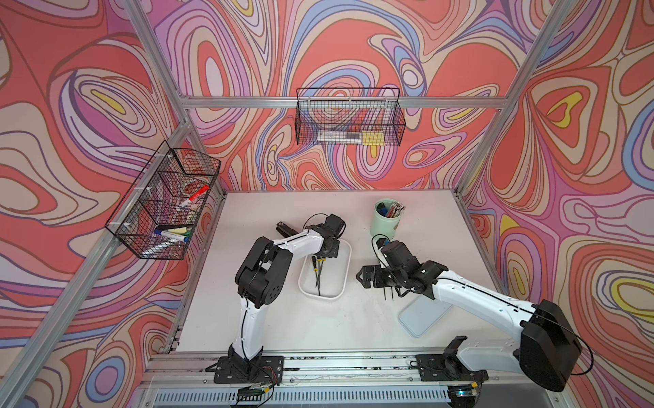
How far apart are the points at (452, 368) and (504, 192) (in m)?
0.666
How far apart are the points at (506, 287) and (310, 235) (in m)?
0.807
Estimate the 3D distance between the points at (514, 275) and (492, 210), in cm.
26.6
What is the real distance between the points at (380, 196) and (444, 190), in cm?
33.7
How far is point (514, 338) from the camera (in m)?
0.452
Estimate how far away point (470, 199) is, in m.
1.194
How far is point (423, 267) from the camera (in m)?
0.628
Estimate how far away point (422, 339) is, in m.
0.806
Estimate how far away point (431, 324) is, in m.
0.813
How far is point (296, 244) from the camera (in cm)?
61.8
